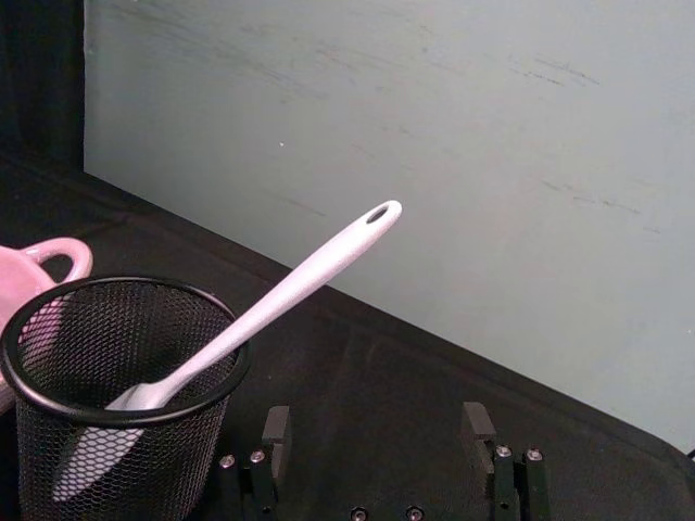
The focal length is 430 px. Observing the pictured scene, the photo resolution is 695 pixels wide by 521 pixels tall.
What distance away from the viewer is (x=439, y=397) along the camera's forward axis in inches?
14.11

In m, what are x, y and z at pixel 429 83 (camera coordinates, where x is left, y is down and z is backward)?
(-0.123, -0.266, -0.636)

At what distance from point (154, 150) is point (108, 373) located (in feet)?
2.309

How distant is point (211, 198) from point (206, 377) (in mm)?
667

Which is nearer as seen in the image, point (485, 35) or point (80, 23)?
point (485, 35)

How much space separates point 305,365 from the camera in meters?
0.346

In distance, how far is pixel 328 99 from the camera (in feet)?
2.261

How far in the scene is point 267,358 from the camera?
0.340 meters

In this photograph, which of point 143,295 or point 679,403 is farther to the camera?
point 679,403

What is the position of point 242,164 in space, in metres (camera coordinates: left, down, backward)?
(0.190, -0.176, -0.777)

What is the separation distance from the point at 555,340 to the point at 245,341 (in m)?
0.665

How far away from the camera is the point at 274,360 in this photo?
340mm

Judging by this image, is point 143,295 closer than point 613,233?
Yes

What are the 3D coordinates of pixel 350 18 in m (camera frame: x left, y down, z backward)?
(-0.005, -0.363, -0.637)

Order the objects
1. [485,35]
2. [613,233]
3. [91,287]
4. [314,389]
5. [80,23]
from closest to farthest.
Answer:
[91,287]
[314,389]
[485,35]
[613,233]
[80,23]

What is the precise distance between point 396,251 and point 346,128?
223 millimetres

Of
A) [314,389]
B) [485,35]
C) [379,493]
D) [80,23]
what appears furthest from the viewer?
[80,23]

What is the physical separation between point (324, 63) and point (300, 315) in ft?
1.503

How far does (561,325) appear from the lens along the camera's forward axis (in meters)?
0.706

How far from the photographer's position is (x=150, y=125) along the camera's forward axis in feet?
2.649

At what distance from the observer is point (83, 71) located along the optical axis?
78.4 cm

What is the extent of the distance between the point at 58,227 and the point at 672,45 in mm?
736

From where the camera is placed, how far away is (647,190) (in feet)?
1.974
